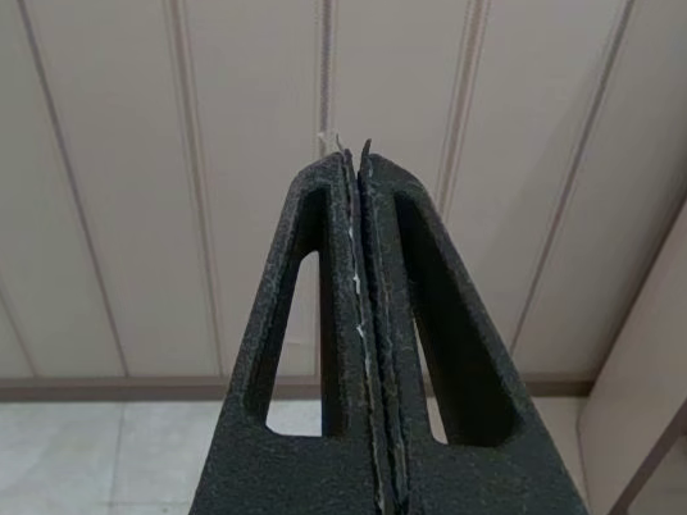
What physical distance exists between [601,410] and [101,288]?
64.1 centimetres

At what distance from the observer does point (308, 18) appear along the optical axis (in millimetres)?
680

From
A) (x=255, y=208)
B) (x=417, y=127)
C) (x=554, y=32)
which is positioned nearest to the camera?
(x=554, y=32)

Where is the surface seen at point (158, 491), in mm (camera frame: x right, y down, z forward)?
(-233, 292, 1048)

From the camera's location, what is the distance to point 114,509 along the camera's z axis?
3.383 feet

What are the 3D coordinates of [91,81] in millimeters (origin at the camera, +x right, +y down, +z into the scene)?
(-221, -155, 711)

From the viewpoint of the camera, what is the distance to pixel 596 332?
107.4 centimetres

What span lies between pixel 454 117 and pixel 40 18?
0.38 metres

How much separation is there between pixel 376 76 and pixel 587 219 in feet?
1.01

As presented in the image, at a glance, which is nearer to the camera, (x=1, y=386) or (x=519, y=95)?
(x=519, y=95)

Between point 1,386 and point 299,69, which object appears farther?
point 1,386

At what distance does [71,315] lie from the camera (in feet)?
3.22

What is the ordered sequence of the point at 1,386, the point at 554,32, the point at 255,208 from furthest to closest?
the point at 1,386, the point at 255,208, the point at 554,32

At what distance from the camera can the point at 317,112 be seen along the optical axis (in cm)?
76.2

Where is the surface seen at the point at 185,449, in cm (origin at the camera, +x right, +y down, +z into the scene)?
(-20.7, 24.8, 108.8)

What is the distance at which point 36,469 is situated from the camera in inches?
41.60

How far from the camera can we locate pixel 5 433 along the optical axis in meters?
1.08

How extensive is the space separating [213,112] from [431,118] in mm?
201

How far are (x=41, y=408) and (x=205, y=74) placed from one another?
1.983 ft

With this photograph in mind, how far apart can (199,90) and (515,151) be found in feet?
1.02

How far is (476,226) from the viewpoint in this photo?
0.90m

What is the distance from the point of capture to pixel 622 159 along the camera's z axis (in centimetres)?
83.6
